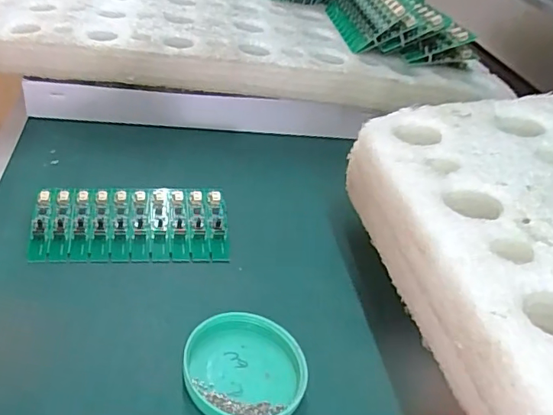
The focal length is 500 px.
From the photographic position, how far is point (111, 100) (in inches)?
17.43

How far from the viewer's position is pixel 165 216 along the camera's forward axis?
359 mm

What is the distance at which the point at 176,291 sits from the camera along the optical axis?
0.32m

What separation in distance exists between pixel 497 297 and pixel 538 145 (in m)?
0.13

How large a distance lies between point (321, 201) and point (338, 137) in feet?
0.34

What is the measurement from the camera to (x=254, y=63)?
43.5 centimetres

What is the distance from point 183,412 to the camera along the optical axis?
26.0cm

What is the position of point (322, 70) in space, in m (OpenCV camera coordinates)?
(0.037, -0.118, 0.447)

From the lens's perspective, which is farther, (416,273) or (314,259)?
(314,259)

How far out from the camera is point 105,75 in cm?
42.2

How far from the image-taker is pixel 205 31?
47.0 centimetres

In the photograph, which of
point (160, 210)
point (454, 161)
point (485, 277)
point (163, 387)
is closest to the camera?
point (485, 277)

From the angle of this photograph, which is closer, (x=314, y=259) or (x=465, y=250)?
(x=465, y=250)

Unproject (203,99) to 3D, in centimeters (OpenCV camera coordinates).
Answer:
(-6.8, -9.9, 45.6)

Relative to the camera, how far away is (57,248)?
0.33m

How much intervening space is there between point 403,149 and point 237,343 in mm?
147

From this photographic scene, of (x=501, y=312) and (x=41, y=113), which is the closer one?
(x=501, y=312)

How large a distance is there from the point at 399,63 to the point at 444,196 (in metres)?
0.26

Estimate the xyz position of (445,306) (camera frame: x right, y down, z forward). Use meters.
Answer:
(0.073, 0.044, 0.244)

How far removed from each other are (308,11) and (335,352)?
0.41 m

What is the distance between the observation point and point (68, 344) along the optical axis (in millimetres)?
278

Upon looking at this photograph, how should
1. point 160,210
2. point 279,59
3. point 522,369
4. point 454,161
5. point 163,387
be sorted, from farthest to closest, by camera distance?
point 279,59 > point 160,210 > point 454,161 > point 163,387 > point 522,369

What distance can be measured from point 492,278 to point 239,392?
136mm
